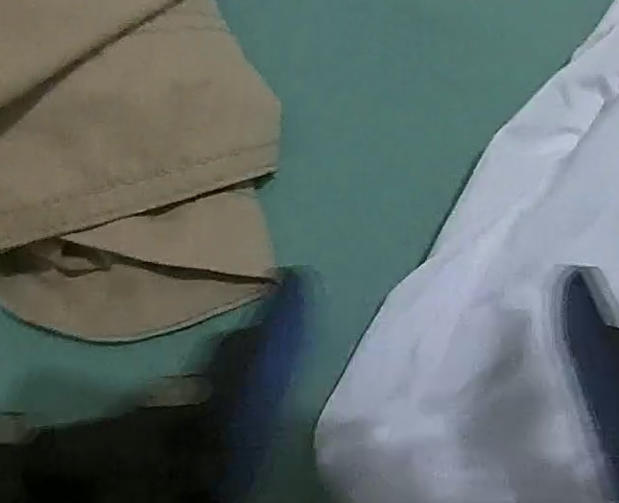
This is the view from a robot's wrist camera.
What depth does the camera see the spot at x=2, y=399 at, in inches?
I'd say 5.4 inches.
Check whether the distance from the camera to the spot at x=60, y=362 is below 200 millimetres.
Yes.
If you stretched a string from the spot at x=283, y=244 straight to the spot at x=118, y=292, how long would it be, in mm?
Roughly 44 millimetres in a straight line.
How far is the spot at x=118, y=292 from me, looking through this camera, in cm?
The spot at x=118, y=292 sits about 14.3 centimetres away.
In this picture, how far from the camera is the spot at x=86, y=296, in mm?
143 millimetres.
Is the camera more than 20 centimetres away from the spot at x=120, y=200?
No.
